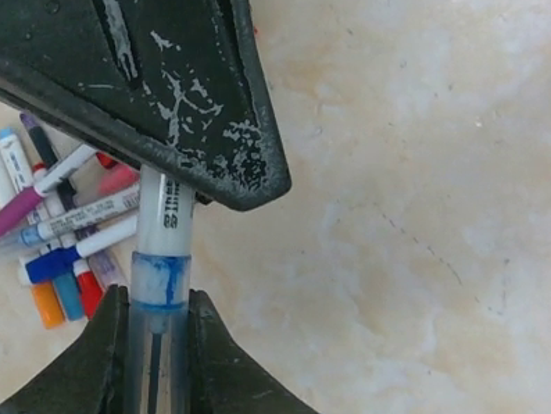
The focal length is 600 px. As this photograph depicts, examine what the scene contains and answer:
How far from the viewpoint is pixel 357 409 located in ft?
0.922

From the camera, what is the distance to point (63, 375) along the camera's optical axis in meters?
0.087

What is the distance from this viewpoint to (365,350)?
28.1cm

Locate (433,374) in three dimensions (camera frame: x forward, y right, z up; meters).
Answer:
(0.272, 0.066, -0.072)

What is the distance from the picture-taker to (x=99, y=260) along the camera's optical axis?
31.8cm

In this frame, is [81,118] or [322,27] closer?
[81,118]

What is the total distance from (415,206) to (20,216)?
8.11 inches

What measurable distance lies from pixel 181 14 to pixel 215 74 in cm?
1.2

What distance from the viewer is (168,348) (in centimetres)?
11.5

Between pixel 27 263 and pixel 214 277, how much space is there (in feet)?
0.344

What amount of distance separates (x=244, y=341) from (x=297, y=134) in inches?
4.10

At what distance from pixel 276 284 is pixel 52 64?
0.698 ft

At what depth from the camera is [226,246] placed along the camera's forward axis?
0.302 metres

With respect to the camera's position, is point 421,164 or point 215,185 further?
point 421,164

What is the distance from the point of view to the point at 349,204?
0.285 meters

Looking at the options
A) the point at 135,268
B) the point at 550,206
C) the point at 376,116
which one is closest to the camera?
the point at 135,268

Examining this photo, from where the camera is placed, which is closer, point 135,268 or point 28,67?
point 28,67

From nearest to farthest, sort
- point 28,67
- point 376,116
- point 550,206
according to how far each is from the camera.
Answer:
point 28,67, point 550,206, point 376,116

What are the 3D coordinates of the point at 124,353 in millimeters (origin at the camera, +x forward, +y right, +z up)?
(105, -27, -27)

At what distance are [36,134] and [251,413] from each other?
29.8 cm

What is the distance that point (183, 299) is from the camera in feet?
0.389

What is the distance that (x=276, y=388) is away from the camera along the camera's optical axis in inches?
3.52

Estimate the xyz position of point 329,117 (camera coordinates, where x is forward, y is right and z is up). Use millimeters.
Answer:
(288, 23, 41)
